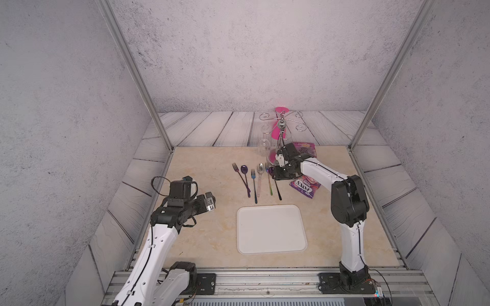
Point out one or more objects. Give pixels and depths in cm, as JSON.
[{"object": "purple fork", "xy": [234, 166], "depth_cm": 112.9}, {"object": "purple spoon dark handle", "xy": [244, 168], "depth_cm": 110.9}]
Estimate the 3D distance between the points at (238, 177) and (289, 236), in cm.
41.1
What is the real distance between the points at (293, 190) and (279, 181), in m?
0.092
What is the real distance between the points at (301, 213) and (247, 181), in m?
0.323
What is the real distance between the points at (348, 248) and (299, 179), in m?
0.457
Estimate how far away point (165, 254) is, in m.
0.480
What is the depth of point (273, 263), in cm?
80.4
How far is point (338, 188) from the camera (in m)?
0.548
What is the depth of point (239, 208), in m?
0.952
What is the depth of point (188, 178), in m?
0.725
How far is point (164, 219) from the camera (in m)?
0.520
